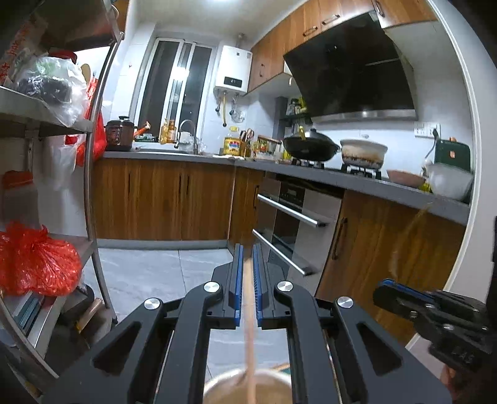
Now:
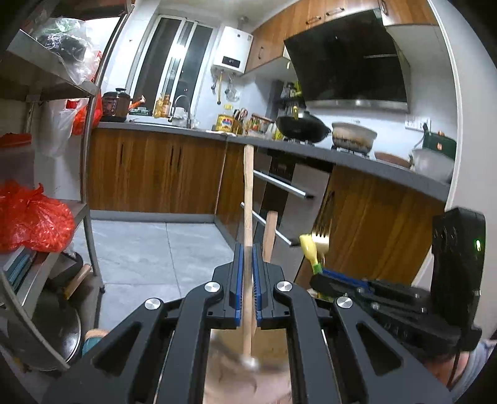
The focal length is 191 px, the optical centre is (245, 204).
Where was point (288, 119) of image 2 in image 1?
[295, 140]
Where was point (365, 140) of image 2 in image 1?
[376, 155]
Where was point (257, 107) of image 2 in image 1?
[264, 127]
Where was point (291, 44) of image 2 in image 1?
[291, 58]
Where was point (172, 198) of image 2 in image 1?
[183, 225]
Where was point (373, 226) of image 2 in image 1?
[388, 254]
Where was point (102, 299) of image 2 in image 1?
hidden
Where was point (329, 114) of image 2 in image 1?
[336, 128]
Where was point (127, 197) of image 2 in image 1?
[137, 226]
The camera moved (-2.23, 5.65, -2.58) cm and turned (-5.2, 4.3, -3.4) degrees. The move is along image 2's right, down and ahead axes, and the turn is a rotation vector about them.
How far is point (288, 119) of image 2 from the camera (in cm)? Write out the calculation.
Same point in image 1: (295, 140)
Lens distortion: too large to triangulate
Estimated depth ≈ 103.9 cm
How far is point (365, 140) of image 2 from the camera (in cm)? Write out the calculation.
Same point in image 1: (376, 155)
Lens distortion: too large to triangulate
Estimated depth ≈ 72.3 cm
